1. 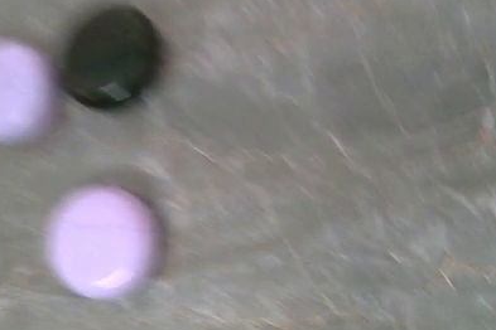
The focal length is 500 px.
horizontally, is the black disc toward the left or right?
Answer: Left
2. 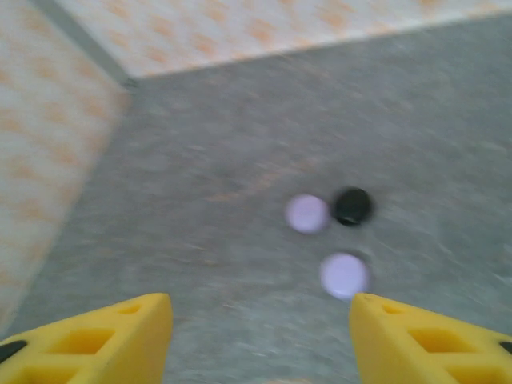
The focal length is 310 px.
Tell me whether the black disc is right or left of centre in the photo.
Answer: Right
